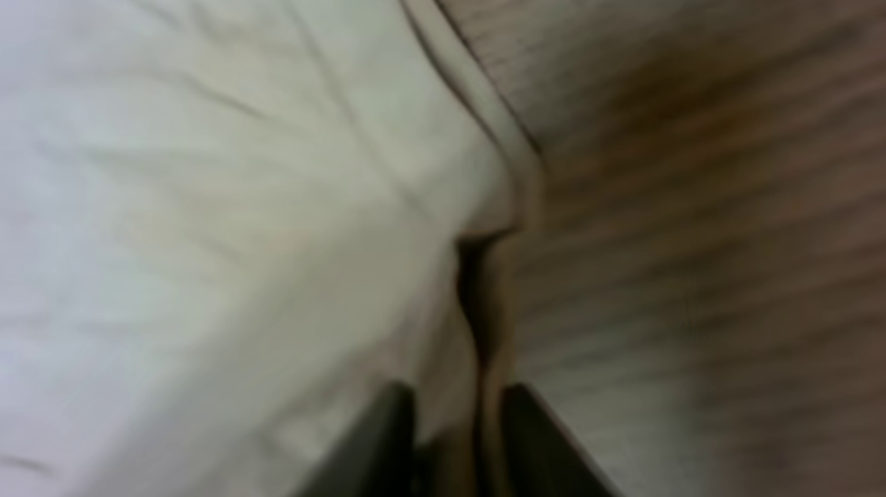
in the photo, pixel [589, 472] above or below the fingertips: Below.
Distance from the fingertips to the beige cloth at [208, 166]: 4.7 in.
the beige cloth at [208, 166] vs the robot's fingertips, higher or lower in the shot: Higher.
